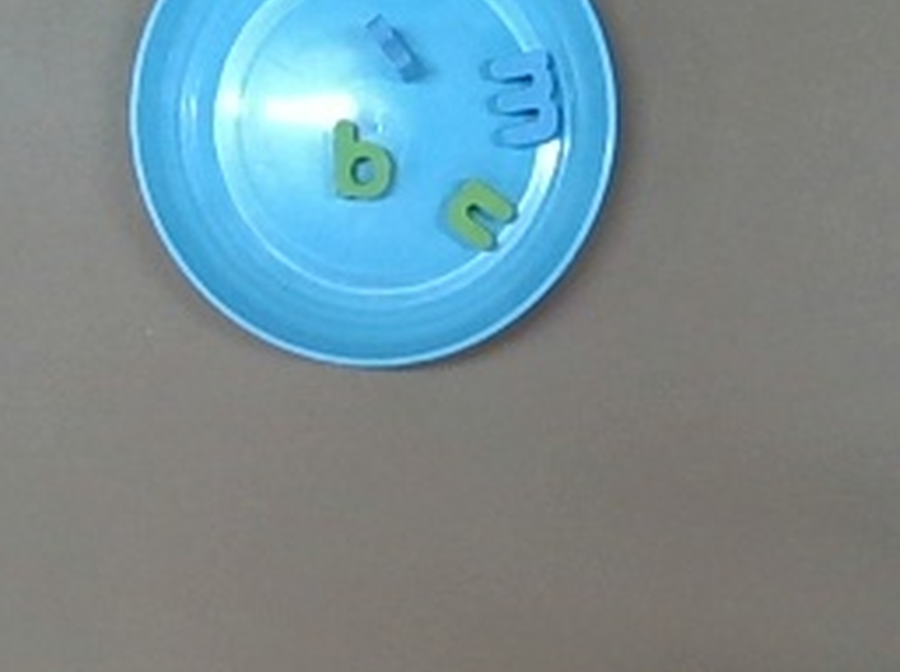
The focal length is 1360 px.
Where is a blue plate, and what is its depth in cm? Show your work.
Location: (376, 99)
Opposite edges: (131, 117), (614, 117)
Apparent size = 614 - 131 = 483 px
Real size ≈ 19.8 cm
Depth = focal length · real size / apparent size = 1360 · 19.8 / 483 = 55.8 cm
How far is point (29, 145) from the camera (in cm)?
58.5
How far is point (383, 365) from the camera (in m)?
0.572
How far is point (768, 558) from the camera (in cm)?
60.5
